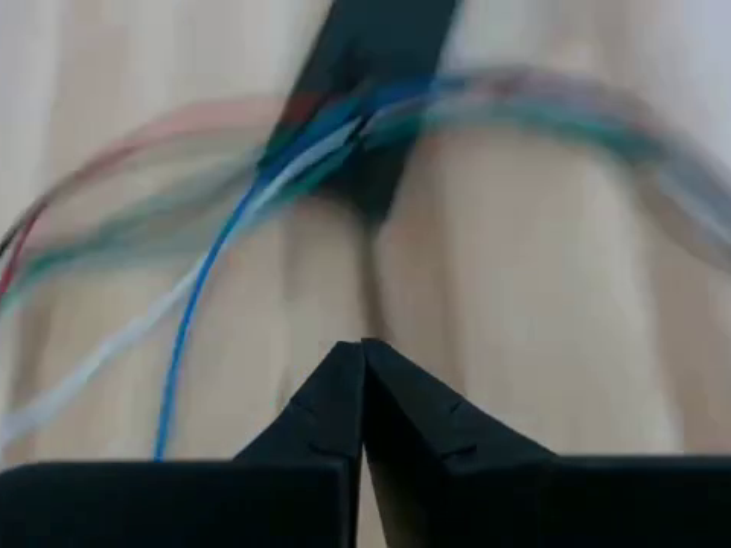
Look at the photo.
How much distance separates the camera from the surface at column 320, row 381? approximately 8.1cm
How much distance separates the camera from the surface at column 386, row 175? approximately 18.5cm
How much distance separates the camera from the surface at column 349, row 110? approximately 18.9cm
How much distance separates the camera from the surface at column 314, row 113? approximately 18.7cm
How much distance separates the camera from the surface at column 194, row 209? approximately 17.4cm
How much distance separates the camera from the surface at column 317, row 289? approximately 17.0cm
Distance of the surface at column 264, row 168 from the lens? approximately 18.1cm
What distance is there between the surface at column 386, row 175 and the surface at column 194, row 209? approximately 7.1cm
